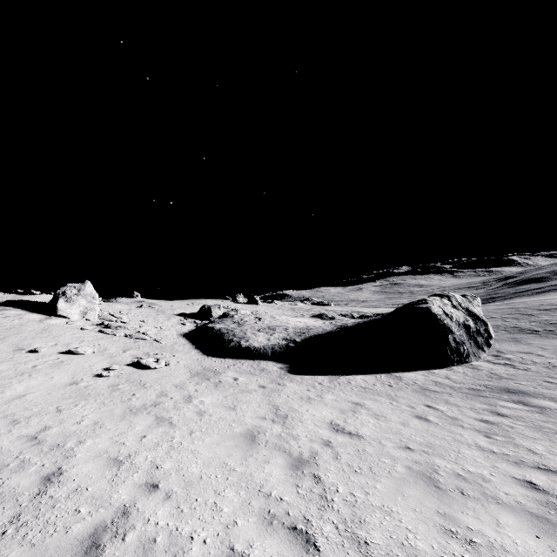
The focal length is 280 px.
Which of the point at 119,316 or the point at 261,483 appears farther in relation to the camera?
the point at 119,316

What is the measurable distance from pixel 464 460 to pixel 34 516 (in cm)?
841

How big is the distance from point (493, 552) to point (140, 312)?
31.5 m

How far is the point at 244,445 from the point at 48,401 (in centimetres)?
707

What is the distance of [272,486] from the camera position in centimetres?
530

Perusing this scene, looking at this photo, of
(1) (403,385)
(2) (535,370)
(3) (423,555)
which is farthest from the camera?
(2) (535,370)

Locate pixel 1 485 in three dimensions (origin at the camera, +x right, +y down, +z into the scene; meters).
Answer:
(-5.02, 3.74, 5.04)

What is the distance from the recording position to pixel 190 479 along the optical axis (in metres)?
5.41

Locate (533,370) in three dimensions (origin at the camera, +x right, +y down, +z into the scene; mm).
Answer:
(15205, 5466, 16578)

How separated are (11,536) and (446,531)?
6330mm

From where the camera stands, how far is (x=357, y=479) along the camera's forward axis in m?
5.59

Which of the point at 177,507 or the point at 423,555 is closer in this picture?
the point at 423,555

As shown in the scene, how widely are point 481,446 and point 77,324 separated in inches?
957

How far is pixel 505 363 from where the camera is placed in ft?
61.9

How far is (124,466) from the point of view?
5750 mm

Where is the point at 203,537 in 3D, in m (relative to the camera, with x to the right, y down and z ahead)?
(-1.09, 3.74, 4.02)

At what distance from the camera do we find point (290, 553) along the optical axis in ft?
12.5

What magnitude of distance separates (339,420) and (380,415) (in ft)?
5.45

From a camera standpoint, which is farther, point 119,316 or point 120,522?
point 119,316

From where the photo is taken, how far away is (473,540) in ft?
13.4

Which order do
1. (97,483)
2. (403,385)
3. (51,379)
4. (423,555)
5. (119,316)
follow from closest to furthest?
(423,555) → (97,483) → (51,379) → (403,385) → (119,316)

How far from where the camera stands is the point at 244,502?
481 cm

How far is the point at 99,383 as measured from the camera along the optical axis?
37.5ft
